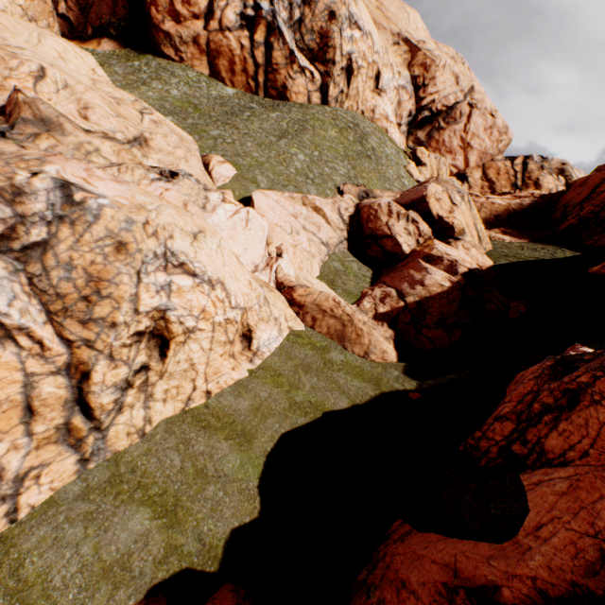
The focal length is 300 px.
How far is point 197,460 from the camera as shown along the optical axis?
10.3 m

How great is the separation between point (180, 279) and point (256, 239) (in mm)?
8241

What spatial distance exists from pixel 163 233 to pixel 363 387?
420 inches

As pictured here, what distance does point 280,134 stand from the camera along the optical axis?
3319cm

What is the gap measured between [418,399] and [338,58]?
46.1 meters

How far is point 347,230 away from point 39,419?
2239cm

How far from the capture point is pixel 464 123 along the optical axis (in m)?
59.5

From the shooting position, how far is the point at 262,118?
115 feet

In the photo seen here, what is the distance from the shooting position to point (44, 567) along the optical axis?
7.60 metres

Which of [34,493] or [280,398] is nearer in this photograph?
[34,493]

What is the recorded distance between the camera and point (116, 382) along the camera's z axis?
9117mm

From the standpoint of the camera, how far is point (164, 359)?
1030 centimetres

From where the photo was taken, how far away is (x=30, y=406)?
26.7 feet

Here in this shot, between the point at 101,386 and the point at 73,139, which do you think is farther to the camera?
the point at 73,139

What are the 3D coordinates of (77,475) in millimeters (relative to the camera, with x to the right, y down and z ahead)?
(-6888, 5300, 9242)

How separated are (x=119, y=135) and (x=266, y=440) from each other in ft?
68.8

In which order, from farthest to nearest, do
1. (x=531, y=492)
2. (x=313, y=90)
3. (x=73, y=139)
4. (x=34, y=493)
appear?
(x=313, y=90)
(x=73, y=139)
(x=34, y=493)
(x=531, y=492)

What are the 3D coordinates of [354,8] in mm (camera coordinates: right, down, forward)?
(6823, -38998, 40062)

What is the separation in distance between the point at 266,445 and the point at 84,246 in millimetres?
8910

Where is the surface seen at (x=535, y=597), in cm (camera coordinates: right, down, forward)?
(434, 550, 563)

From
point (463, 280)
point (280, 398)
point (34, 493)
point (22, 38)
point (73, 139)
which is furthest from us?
point (22, 38)

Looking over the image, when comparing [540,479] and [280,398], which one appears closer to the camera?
[540,479]

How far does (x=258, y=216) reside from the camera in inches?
688
